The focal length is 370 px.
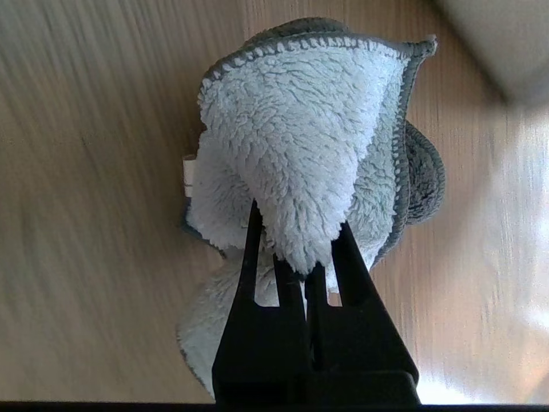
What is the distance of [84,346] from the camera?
0.193 m

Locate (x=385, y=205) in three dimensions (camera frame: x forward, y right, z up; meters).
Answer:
(0.131, 0.038, 0.000)

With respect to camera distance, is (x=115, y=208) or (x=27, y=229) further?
(x=115, y=208)

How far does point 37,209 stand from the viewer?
162 millimetres

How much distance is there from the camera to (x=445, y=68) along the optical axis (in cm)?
31.2

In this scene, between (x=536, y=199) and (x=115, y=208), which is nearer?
(x=115, y=208)

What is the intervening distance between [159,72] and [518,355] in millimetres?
683

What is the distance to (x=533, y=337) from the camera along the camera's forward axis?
61.7 cm

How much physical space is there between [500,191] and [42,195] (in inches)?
17.86

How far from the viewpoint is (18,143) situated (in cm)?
15.2

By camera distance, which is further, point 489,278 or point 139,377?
point 489,278

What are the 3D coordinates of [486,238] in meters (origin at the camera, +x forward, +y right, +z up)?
(0.450, 0.250, -0.038)

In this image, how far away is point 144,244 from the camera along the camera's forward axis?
0.196m

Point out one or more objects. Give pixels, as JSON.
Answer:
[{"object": "cloth", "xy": [297, 142]}]

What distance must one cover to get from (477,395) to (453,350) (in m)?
0.137

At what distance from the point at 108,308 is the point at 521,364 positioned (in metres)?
0.686

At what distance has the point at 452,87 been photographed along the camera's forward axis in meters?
0.325

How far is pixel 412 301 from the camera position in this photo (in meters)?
0.395
